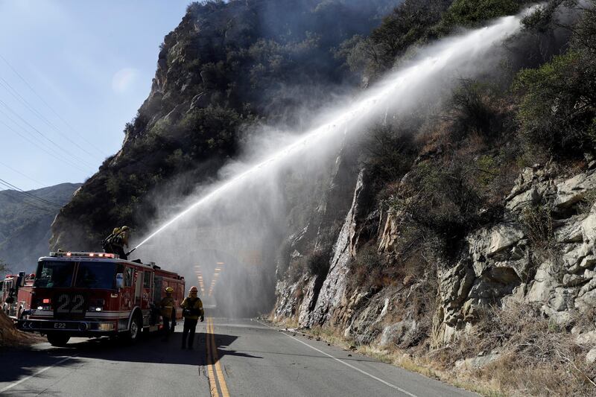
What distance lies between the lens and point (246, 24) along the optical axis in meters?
72.3

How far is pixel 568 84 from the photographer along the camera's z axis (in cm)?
1268

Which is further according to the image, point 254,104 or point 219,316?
point 254,104

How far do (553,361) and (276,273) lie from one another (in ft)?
103

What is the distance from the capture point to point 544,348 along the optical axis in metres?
9.05

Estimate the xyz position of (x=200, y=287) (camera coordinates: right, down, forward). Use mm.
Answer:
(-10372, 9458, 48969)

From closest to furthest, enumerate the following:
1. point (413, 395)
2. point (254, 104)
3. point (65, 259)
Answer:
point (413, 395) < point (65, 259) < point (254, 104)

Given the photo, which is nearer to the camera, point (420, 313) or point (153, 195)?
point (420, 313)

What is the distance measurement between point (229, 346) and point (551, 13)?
18.4 meters

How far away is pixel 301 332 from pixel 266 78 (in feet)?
153

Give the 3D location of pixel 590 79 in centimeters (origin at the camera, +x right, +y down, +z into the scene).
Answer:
(788, -321, 1238)

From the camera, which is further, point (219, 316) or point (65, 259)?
point (219, 316)

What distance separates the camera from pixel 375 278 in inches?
757

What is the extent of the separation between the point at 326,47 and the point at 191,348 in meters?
62.6

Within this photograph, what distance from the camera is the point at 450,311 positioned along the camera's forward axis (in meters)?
12.3

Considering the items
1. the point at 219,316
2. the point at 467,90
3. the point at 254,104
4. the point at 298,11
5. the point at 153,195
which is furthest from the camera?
the point at 298,11

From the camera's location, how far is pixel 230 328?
23344 millimetres

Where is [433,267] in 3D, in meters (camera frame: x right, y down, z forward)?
(4.33, 2.18, 14.62)

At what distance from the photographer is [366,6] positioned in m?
78.7

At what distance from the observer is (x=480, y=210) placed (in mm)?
13500

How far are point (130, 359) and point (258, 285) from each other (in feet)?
101

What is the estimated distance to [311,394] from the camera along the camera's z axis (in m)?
7.90

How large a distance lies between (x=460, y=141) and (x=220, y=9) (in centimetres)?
6413
